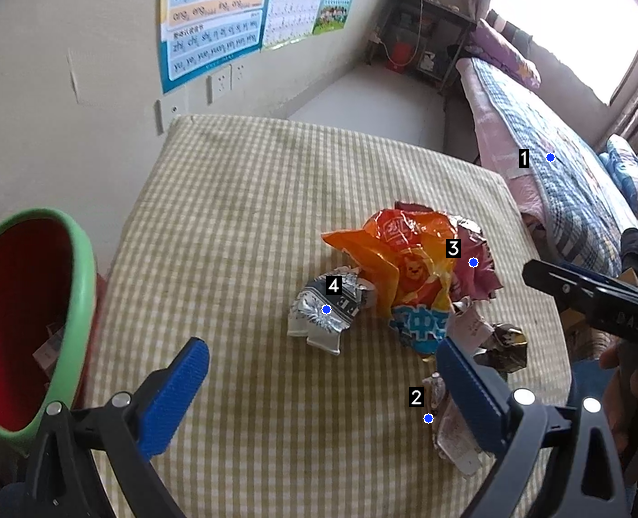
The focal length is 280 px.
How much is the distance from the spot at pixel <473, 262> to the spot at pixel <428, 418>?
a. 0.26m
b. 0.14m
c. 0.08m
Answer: b. 0.14m
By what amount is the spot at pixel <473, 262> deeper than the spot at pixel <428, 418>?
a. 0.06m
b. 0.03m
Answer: b. 0.03m
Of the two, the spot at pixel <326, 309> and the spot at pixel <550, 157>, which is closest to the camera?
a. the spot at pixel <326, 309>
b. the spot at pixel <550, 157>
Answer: a. the spot at pixel <326, 309>
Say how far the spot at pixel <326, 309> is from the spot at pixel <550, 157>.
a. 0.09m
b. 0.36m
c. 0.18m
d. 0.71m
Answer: d. 0.71m
